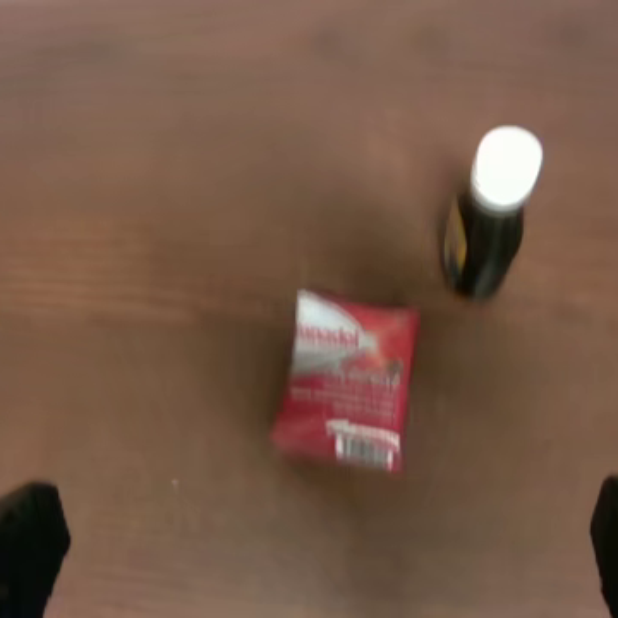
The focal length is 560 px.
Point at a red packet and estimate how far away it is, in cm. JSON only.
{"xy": [342, 412], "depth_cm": 28.6}
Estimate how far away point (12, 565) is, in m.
0.081
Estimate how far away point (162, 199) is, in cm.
39.8
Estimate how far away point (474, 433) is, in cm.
31.3
